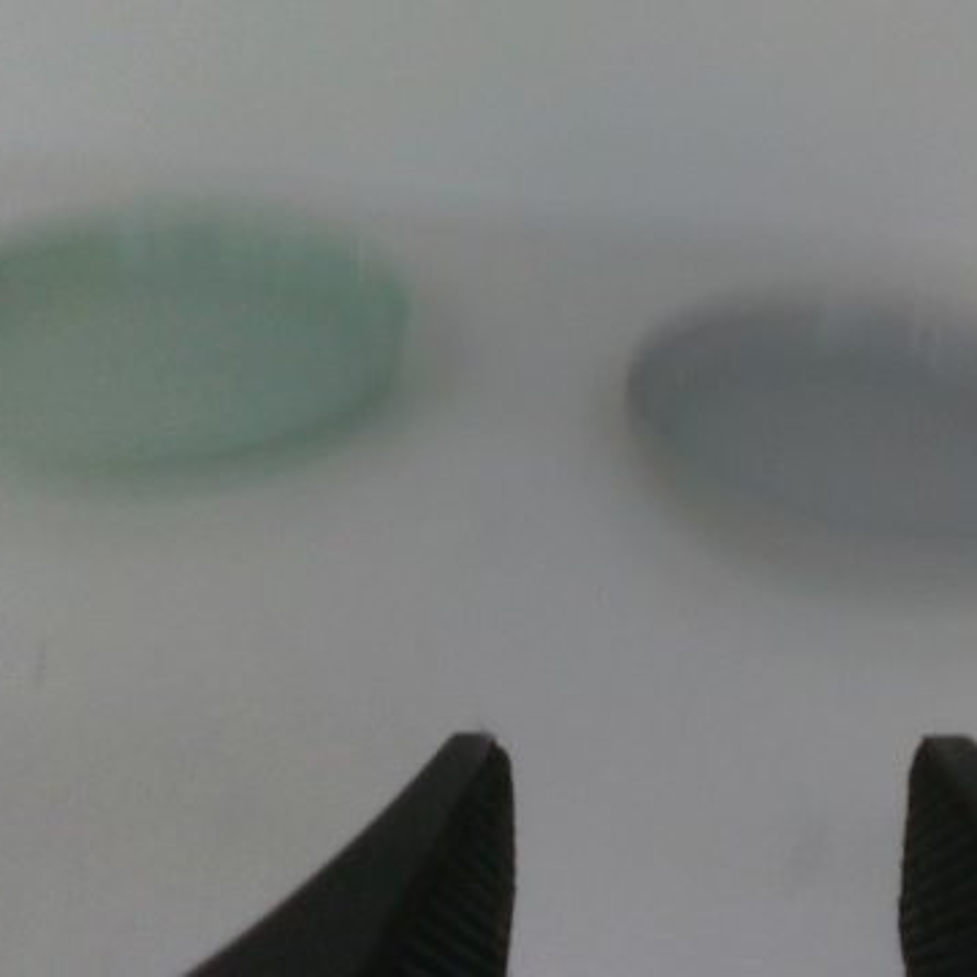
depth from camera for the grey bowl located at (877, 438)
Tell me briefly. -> Maybe 52.0 centimeters.
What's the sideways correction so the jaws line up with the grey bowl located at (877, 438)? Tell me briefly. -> Looks like 8.6 centimeters to the right.
